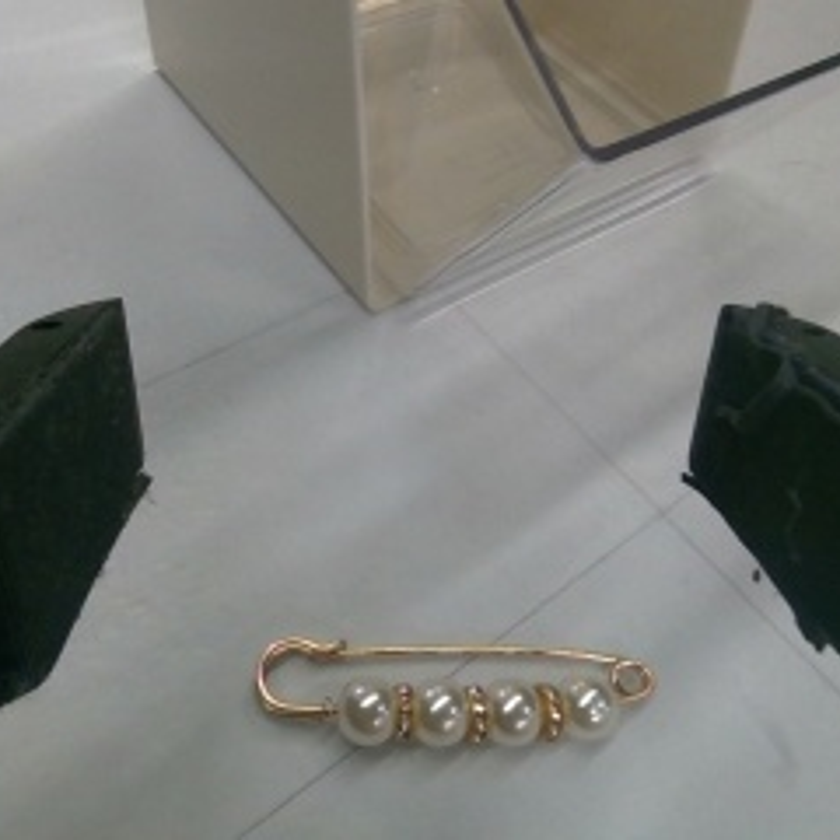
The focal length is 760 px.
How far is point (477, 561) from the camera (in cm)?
16.2
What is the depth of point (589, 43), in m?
0.27
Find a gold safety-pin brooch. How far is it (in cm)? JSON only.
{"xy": [509, 712], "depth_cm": 13.9}
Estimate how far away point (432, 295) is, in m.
0.20
